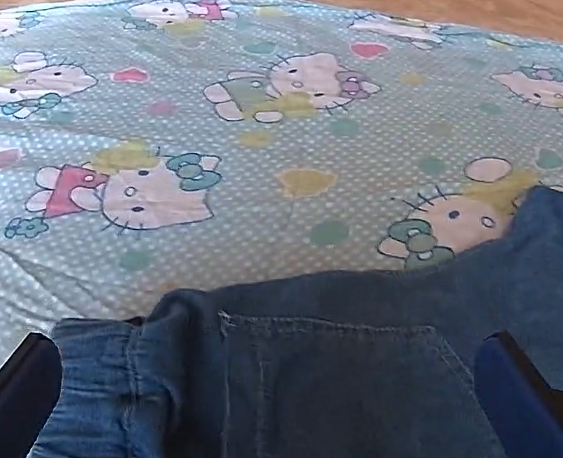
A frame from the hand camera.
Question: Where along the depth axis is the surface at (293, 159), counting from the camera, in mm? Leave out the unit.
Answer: 335

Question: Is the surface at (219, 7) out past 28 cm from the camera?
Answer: Yes.

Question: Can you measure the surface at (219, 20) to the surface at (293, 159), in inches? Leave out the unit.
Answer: 8.9

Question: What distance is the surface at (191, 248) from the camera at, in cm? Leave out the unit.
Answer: 28.0

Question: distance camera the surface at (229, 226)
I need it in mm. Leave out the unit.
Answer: 292

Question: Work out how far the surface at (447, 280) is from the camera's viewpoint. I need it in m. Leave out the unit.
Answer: 0.250

